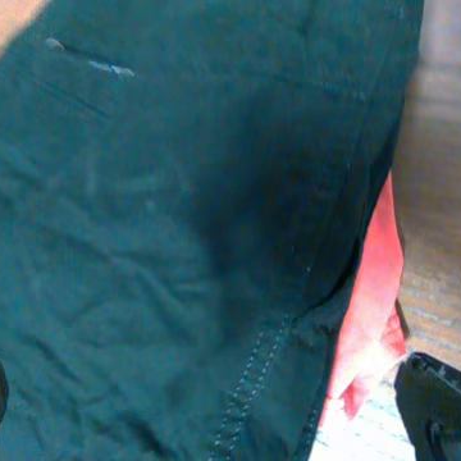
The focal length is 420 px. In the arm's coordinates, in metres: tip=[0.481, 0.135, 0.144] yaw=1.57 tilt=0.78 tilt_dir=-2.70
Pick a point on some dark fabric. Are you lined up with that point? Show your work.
Dark fabric: at (127, 339)
Spot straight below the gripper: (272, 360)
Error right in the picture ≈ -0.065 m
Error up in the picture ≈ 0.007 m
Picture right, in the arm's axes = (cos(yaw), sin(yaw)) = (cos(1.57), sin(1.57)) = (0.001, 1.000)
Picture up, in the arm's axes = (-sin(yaw), cos(yaw)) = (-1.000, 0.001)
Move = error right × picture right + error up × picture up = -0.065 × (0.001, 1.000) + 0.007 × (-1.000, 0.001) = (-0.007, -0.065) m
New position = tip + move = (0.481, 0.135) + (-0.007, -0.065) = (0.474, 0.070) m
Distance to move = √((-0.007)² + (-0.065)²) = 0.065 m
Lined up (within 0.02 m)? 0.065 ≥ 0.02, so no
